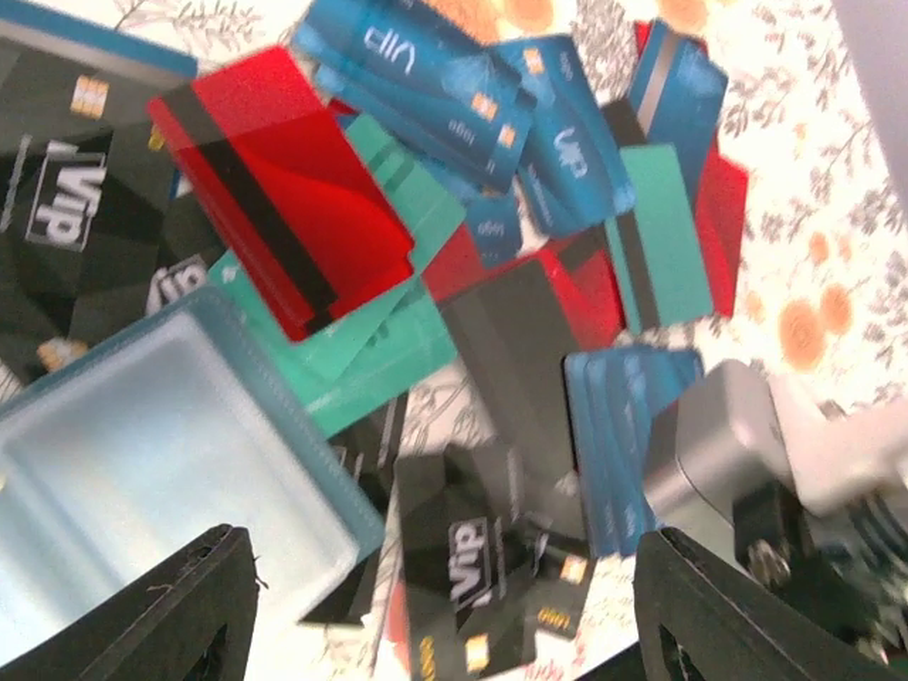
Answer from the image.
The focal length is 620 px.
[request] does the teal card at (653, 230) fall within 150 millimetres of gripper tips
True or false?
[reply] False.
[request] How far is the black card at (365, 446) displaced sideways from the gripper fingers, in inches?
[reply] Left by 1 inch.
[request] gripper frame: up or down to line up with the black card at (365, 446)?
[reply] It's down in the gripper's frame.
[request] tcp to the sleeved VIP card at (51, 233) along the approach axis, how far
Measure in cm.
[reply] Approximately 10 centimetres.
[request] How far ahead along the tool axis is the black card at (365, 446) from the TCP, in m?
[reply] Approximately 0.11 metres.
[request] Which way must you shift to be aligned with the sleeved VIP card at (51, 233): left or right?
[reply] Left.
